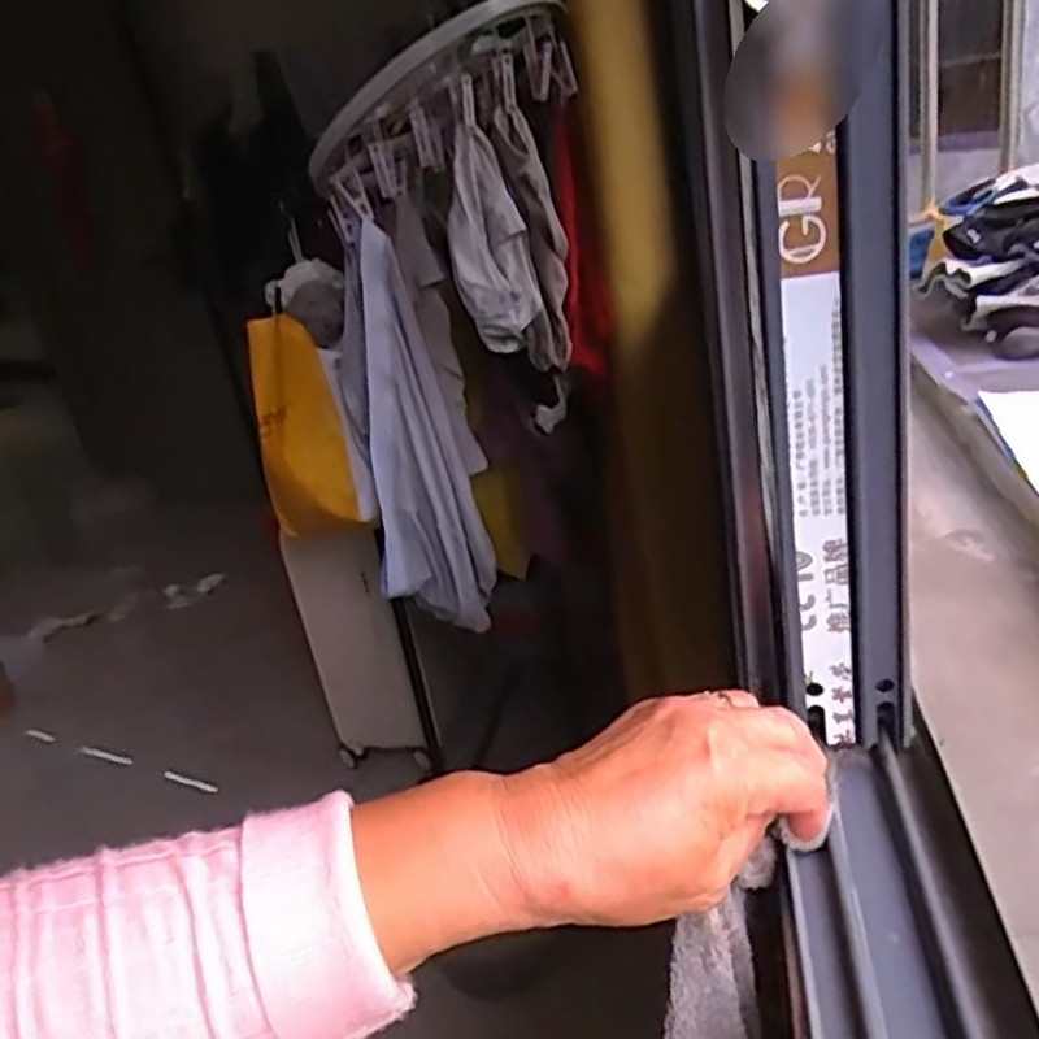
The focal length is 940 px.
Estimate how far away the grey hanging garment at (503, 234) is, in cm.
105.7
